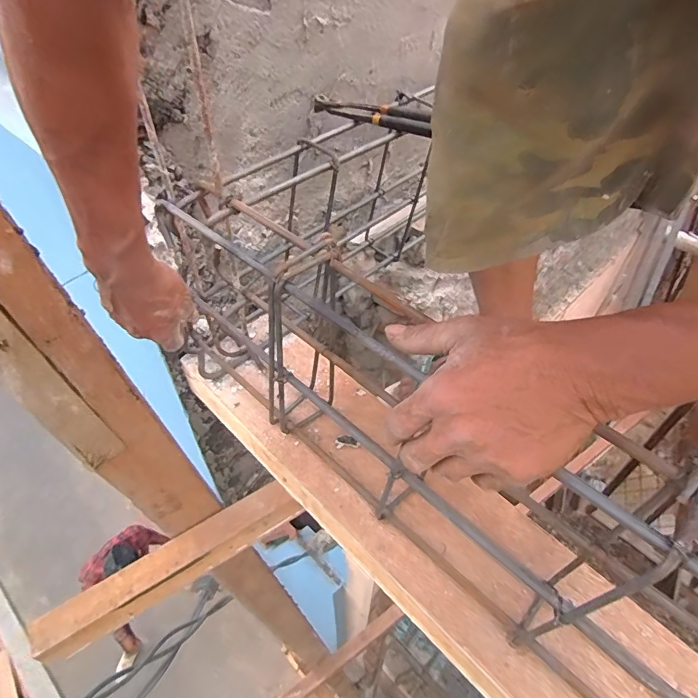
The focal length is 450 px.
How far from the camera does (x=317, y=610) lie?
235.4cm

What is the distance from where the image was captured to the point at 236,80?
555 mm

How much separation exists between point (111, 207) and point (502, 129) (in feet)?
1.020

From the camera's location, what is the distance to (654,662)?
400 millimetres

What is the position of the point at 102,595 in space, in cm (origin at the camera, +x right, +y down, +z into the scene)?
(-26.8, 26.8, 49.5)

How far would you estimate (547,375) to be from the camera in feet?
0.816

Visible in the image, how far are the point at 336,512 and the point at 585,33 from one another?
0.468 meters

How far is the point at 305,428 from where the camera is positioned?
55.5 centimetres

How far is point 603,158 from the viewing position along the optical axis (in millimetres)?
440

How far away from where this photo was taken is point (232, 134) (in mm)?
589

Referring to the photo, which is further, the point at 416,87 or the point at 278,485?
the point at 416,87

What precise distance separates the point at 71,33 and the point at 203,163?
13.05 inches

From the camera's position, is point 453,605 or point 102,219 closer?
point 102,219

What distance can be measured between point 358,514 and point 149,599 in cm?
25.9

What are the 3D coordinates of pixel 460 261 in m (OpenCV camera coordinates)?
(0.118, -0.092, 0.482)

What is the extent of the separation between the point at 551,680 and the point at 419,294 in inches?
23.72

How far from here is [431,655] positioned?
235.7 cm

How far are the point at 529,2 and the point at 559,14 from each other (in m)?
0.023

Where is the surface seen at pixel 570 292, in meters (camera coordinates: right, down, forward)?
(0.913, -0.231, 1.875)

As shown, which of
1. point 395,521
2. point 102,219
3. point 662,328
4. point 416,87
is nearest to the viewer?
point 662,328

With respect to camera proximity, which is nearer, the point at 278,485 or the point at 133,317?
the point at 133,317

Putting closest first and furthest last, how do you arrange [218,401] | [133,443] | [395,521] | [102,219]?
1. [102,219]
2. [133,443]
3. [395,521]
4. [218,401]

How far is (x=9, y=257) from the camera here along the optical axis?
27.4 cm
